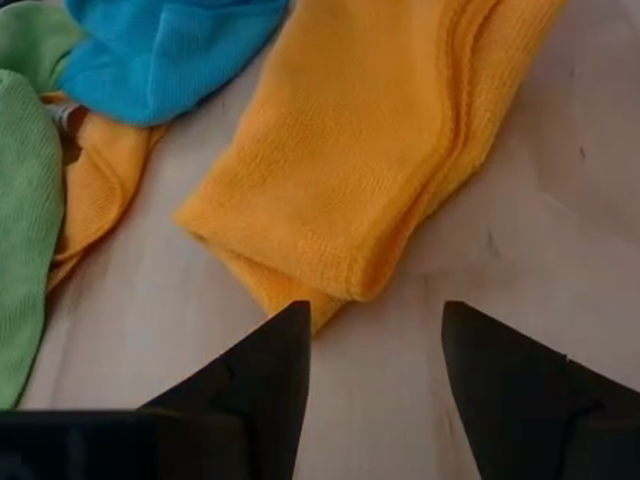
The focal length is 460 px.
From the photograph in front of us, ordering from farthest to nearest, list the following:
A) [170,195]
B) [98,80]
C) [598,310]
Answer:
[98,80] > [170,195] > [598,310]

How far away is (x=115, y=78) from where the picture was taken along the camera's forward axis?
0.286 metres

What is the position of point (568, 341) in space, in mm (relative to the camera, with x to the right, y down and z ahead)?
(71, 29, 127)

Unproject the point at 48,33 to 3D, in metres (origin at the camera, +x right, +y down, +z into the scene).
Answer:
(-0.204, -0.156, 0.357)

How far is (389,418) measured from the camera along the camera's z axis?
0.460ft

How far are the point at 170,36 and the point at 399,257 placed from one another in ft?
0.619

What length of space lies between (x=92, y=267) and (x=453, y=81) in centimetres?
20.4

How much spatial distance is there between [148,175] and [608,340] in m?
0.239

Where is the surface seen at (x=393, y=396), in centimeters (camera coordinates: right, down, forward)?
(2.3, 4.9, 14.3)

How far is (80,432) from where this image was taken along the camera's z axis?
35 millimetres

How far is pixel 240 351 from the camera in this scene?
0.076 metres

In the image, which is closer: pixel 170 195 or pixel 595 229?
pixel 595 229

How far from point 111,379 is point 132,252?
66mm

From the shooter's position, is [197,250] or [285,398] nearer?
[285,398]

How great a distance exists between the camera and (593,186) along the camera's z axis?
14.3cm

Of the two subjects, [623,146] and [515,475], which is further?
[623,146]

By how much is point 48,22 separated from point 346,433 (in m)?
0.381

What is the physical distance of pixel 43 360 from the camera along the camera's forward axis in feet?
0.770

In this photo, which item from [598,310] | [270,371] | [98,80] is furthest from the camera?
[98,80]

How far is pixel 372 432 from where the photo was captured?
0.461ft

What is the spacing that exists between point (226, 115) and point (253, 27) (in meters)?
0.056

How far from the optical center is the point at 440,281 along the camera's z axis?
153mm

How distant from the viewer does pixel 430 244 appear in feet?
0.529
